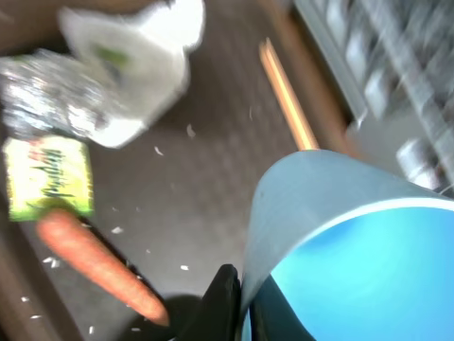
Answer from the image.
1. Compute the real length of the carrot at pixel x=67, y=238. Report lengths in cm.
about 12.7 cm
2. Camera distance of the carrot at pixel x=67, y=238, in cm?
about 23.2 cm
